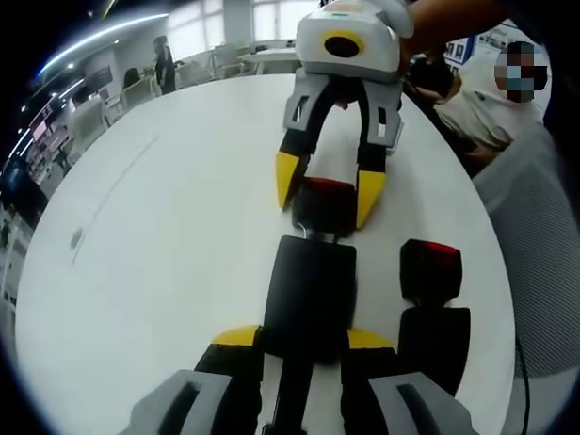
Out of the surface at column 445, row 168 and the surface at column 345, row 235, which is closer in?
the surface at column 345, row 235
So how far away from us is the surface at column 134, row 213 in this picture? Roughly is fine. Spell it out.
twenty centimetres
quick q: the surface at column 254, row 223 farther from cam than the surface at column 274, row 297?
yes
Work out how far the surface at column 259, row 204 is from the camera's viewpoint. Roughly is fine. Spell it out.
nineteen centimetres
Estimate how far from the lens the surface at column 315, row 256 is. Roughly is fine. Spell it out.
thirteen centimetres
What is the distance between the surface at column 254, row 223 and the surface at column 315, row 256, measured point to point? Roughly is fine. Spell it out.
eight centimetres
